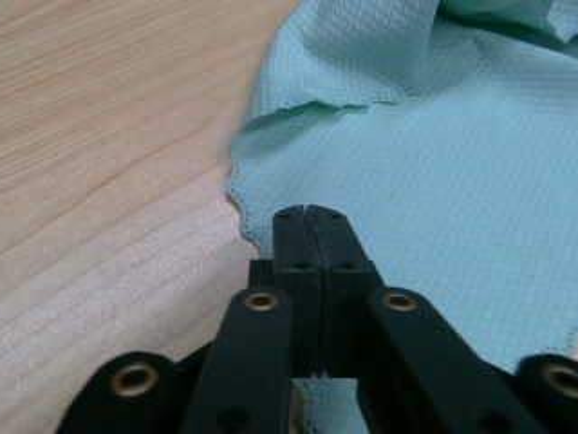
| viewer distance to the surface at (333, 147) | 136 mm |
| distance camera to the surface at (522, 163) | 146 mm |
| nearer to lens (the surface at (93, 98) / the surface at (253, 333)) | the surface at (253, 333) |
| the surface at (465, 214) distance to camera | 132 mm |
